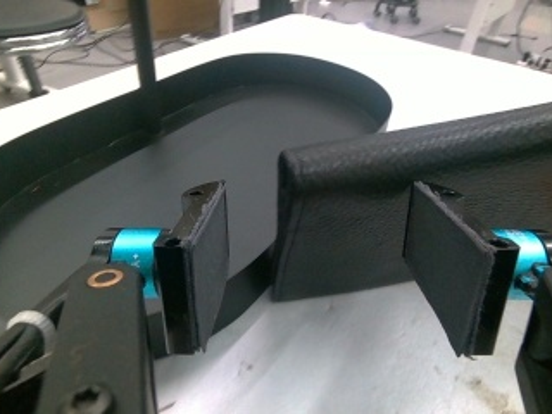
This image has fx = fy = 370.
Question: pixel (9, 135) or pixel (112, 180) nearer to camera
Answer: Pixel (112, 180)

Question: How far is pixel (323, 140) from the tray wall @ (31, 163) (centimetres)? A rough figure will do.
Answer: 19 cm

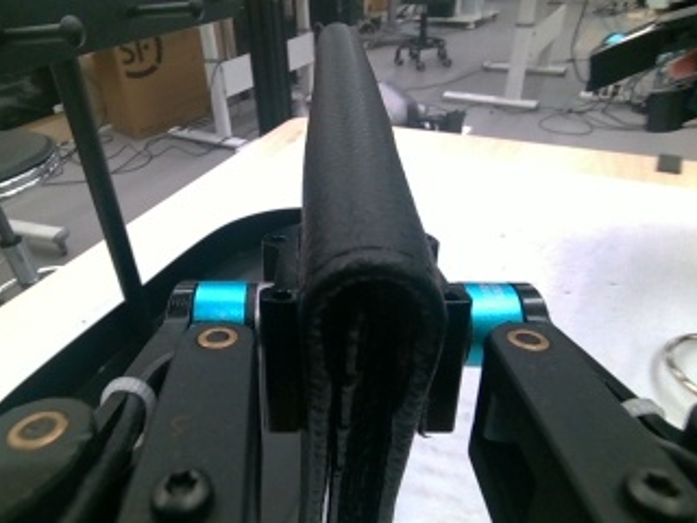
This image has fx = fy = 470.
Question: the wallet @ (364, 219) or pixel (473, 66) nearer to camera
Answer: The wallet @ (364, 219)

Question: How far is the wallet @ (364, 219) from pixel (473, 66) (centimetres)? A rough figure will do.
Answer: 346 cm

